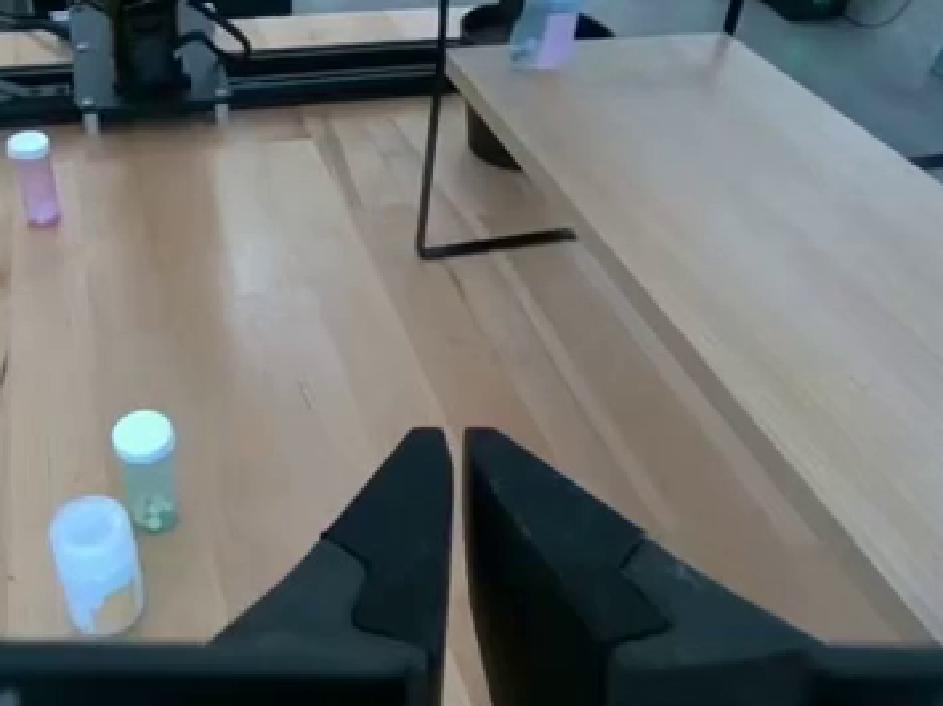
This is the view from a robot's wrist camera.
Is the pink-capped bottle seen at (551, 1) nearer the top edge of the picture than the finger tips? yes
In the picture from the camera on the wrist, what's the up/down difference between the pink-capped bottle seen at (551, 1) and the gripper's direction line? 6.3 centimetres up
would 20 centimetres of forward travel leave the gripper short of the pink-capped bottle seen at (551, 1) yes
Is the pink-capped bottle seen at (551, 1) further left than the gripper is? no
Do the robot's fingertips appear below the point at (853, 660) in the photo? no
